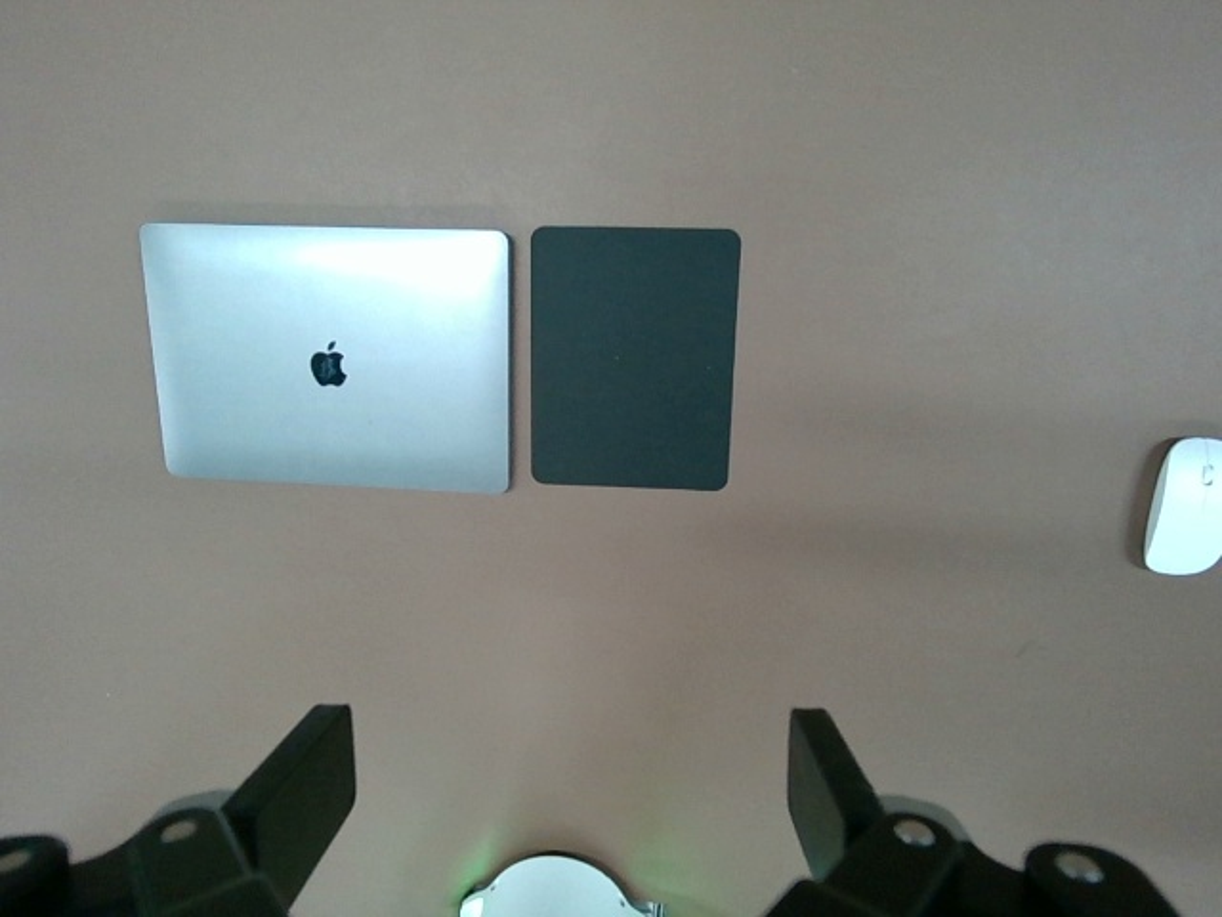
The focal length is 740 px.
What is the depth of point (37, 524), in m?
0.665
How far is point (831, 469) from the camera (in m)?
0.607
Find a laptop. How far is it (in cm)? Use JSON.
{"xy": [325, 354], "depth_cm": 60.4}
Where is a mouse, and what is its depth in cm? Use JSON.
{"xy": [1186, 511], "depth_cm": 57.3}
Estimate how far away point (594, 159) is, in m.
0.564
